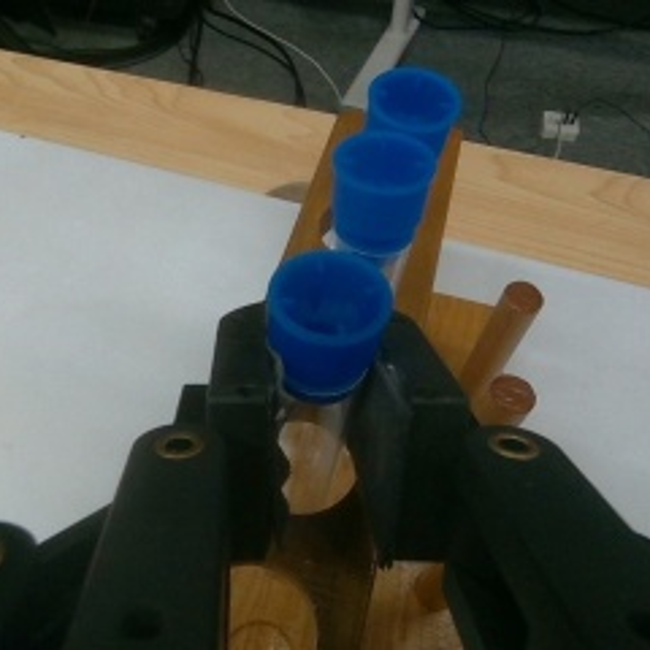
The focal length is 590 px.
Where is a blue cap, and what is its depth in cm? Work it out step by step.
Position in the image: (415, 98)
Edge pixels: (369, 88), (455, 120)
Span in pixels = √((455 - 369)² + (120 - 88)²) = 92 px
Physical span ≈ 1.3 cm
Distance = focal length × physical span / span in pixels = 590 × 1.3 / 92 = 8.3 cm
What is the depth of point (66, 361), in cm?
22.3
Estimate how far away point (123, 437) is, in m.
0.204
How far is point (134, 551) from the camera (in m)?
0.054
